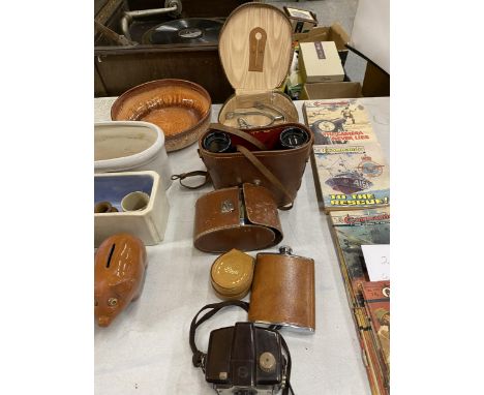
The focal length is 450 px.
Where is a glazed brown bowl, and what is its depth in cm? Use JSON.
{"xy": [168, 110], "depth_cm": 96.6}
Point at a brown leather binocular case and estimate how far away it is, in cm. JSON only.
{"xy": [259, 159], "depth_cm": 69.1}
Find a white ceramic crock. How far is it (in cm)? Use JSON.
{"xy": [130, 149], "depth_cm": 82.5}
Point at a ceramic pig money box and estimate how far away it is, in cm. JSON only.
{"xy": [117, 275], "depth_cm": 62.8}
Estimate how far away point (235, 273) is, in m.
0.656
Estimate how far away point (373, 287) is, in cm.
65.4
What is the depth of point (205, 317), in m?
0.653
